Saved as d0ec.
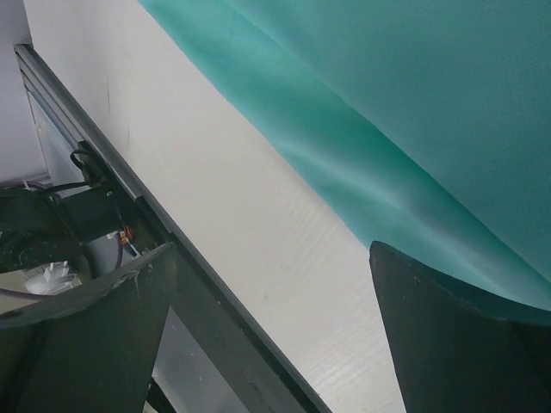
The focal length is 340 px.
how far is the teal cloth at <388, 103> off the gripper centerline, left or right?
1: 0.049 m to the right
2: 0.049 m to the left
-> 1
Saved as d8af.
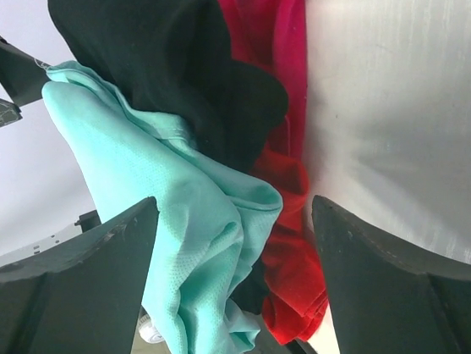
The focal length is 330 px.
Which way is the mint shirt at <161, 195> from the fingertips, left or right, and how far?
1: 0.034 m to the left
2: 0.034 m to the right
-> 1
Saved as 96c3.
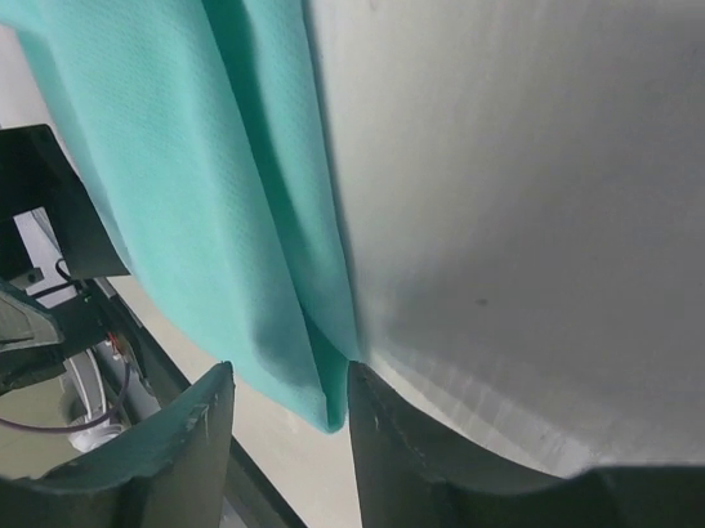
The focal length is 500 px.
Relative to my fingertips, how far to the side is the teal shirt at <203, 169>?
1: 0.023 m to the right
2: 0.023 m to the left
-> 2
